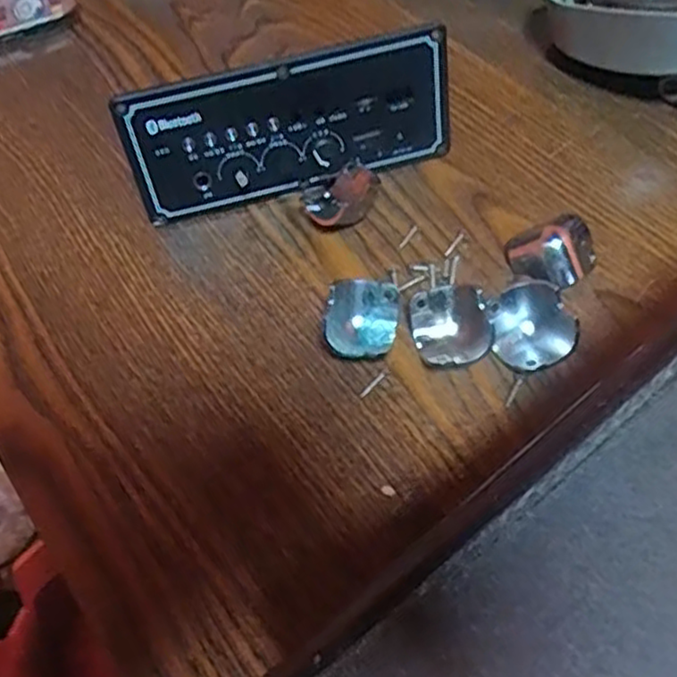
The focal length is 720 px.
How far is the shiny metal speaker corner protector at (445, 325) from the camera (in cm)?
29.0
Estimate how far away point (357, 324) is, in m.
0.285
